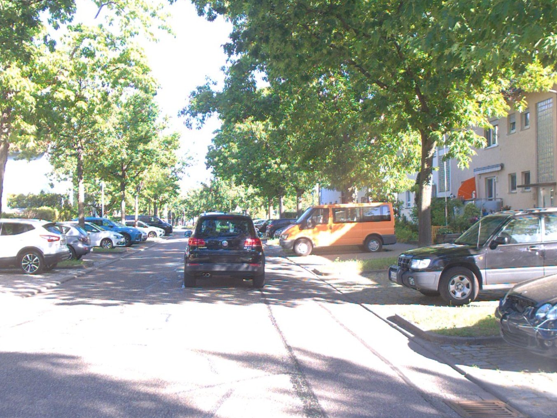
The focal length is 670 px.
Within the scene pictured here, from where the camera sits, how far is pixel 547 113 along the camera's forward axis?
2966 centimetres

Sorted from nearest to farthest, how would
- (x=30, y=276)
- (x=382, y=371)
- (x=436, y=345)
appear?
(x=382, y=371)
(x=436, y=345)
(x=30, y=276)

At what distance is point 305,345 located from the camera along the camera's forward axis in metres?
8.14

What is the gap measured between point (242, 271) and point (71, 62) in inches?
536

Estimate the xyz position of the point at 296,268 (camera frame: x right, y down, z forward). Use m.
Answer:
(0.53, 1.70, 20.07)

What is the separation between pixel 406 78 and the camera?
18484 mm

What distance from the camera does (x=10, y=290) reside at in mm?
14975

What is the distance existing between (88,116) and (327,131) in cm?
1048

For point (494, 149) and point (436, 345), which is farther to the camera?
point (494, 149)

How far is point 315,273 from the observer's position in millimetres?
18840

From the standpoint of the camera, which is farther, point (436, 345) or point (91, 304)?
point (91, 304)

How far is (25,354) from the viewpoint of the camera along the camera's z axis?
756cm

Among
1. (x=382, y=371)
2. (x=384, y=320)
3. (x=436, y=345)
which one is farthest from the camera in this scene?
(x=384, y=320)

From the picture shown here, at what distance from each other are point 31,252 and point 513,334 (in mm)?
15807

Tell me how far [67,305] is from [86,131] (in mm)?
19816

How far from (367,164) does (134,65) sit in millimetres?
10486

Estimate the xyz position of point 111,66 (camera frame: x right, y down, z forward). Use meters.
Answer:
(-6.93, -5.64, 27.40)

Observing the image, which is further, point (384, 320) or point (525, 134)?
point (525, 134)

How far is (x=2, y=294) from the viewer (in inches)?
535

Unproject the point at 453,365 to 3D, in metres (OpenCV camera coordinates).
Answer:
(1.90, 1.62, 7.30)

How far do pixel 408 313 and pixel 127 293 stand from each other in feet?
20.9

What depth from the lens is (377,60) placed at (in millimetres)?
16387

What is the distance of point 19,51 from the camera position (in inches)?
633
